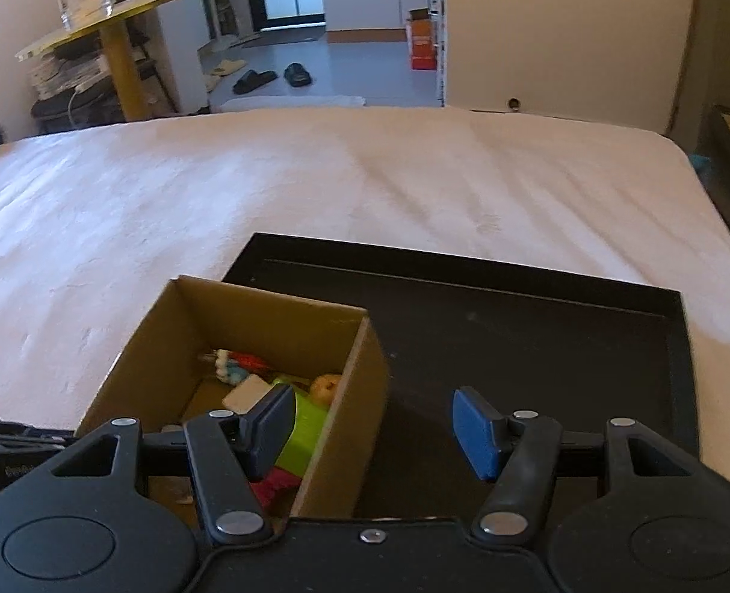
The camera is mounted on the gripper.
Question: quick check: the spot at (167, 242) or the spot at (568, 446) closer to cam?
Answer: the spot at (568, 446)

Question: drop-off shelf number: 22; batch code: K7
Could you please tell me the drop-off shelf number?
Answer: The drop-off shelf number is 22.

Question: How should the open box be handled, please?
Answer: Gently, keeping it upright.

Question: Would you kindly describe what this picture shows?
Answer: A two-fingered gripper with blue pads is held over a black tray and an open box of small colourful items, on a pale cloth-covered surface with a room beyond.

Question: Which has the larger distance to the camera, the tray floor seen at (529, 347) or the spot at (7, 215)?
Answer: the spot at (7, 215)

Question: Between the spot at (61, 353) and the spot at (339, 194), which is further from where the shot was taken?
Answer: the spot at (339, 194)

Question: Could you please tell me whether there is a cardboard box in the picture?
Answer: Yes, there is an open cardboard box in the picture.

